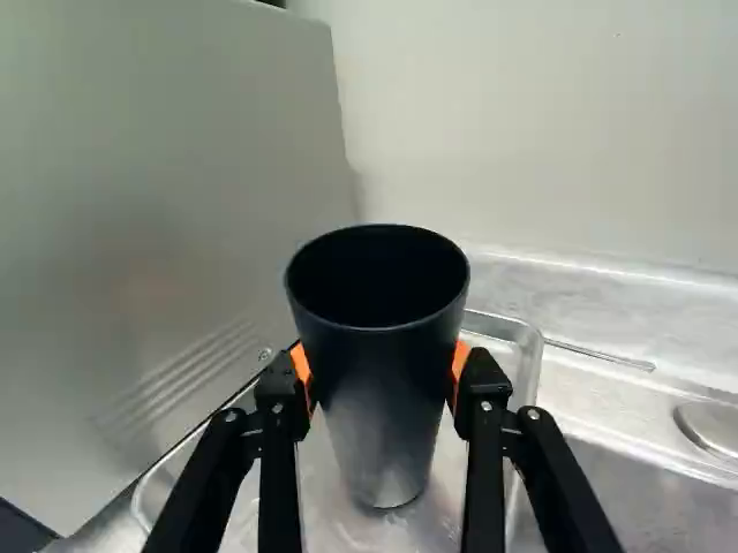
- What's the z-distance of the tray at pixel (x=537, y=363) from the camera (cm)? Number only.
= 26.4
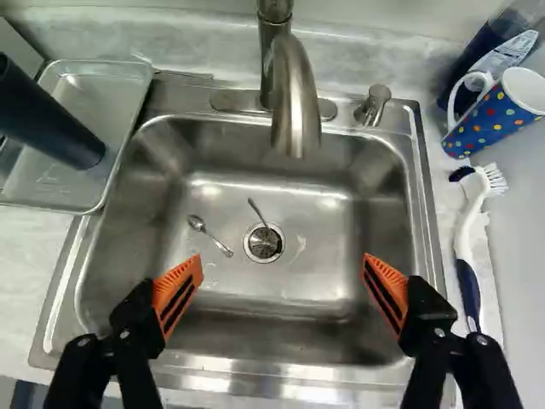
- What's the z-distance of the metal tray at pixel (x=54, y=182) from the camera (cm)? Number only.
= 35.1
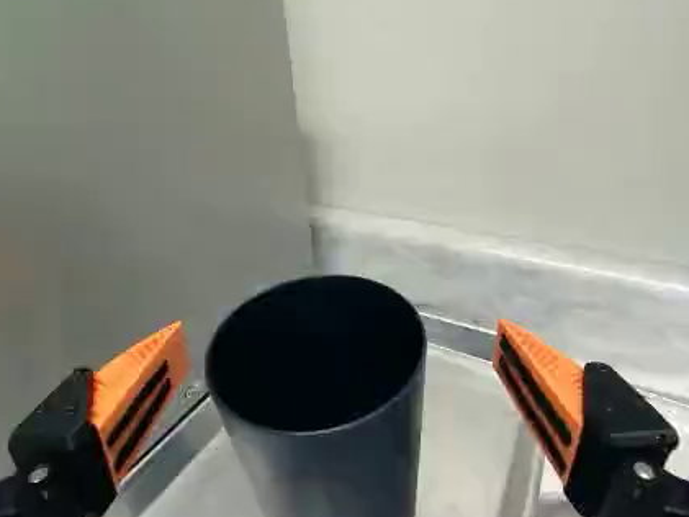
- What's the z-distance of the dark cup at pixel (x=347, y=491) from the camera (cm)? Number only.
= 14.1
